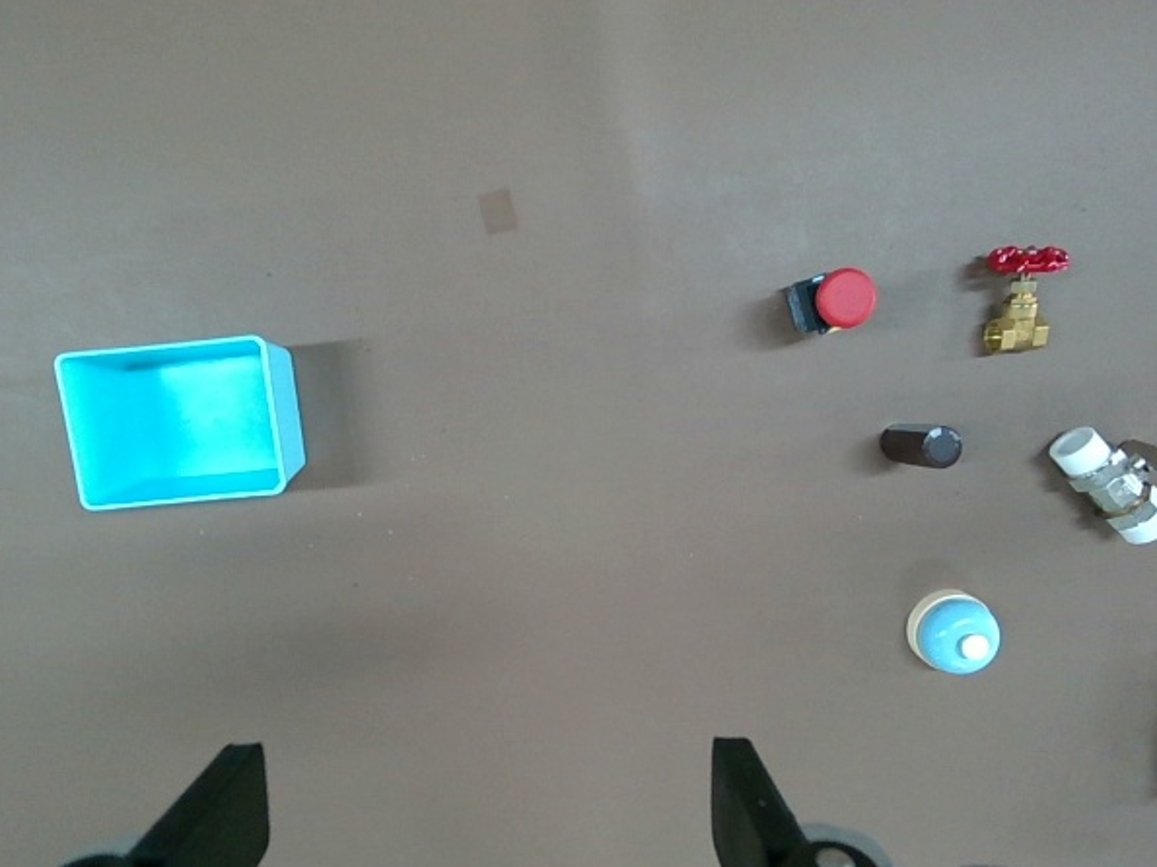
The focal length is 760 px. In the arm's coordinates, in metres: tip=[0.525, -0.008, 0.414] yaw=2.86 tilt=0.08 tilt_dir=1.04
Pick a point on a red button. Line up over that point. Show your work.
Red button: pixel (842, 300)
Where the gripper would land: (538, 462)
Gap right in the image ≈ 0.201 m
Gap up in the image ≈ 0.114 m
Image right, in the arm's axes = (cos(yaw), sin(yaw)) = (cos(2.86), sin(2.86)) = (-0.961, 0.278)
Image up, in the arm's axes = (-sin(yaw), cos(yaw)) = (-0.278, -0.961)
Move = gap right * image right + gap up * image up = 0.201 * (-0.961, 0.278) + 0.114 * (-0.278, -0.961) = (-0.225, -0.054) m
Target = tip + move = (0.525, -0.008) + (-0.225, -0.054) = (0.300, -0.062) m
Distance to move = sqrt((-0.225)^2 + (-0.054)^2) = 0.231 m
Lined up to begin with (within 0.02 m)? 0.231 >= 0.02, so no
